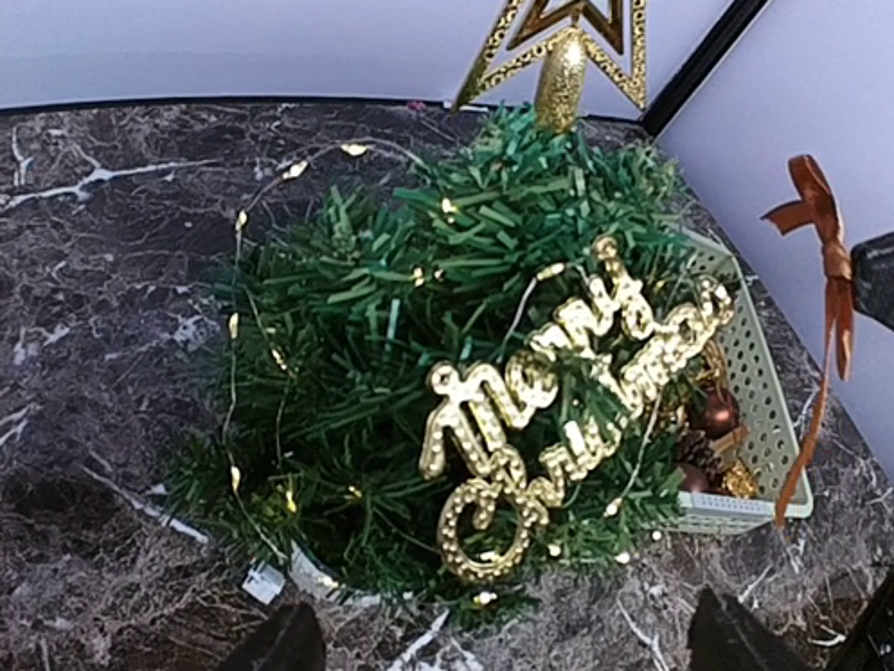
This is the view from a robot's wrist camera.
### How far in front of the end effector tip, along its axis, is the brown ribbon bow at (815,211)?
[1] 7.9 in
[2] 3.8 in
[2] 3.8 in

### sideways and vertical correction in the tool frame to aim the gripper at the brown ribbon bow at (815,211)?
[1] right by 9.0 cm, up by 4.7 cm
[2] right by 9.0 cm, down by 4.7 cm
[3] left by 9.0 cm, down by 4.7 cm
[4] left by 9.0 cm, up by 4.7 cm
[1] right by 9.0 cm, up by 4.7 cm

